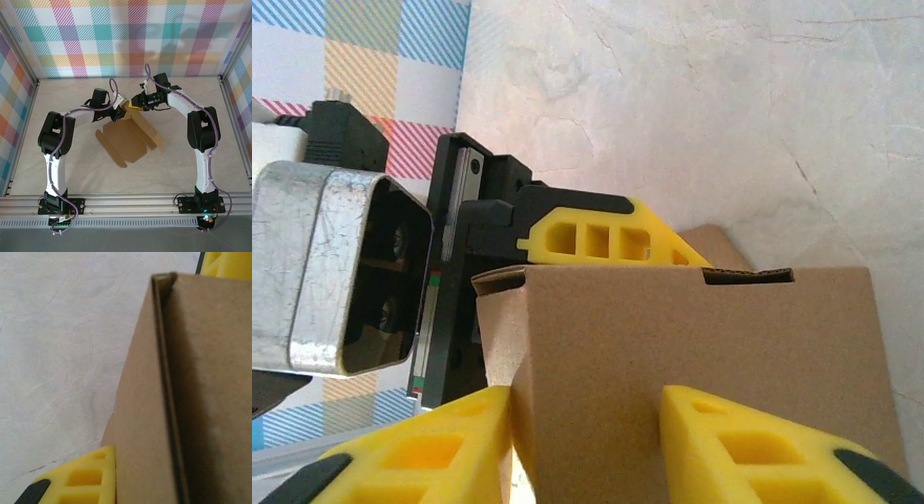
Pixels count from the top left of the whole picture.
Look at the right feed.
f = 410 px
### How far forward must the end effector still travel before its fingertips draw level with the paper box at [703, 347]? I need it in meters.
0.012 meters

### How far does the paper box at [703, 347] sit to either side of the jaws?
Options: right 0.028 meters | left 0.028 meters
right 0.028 meters

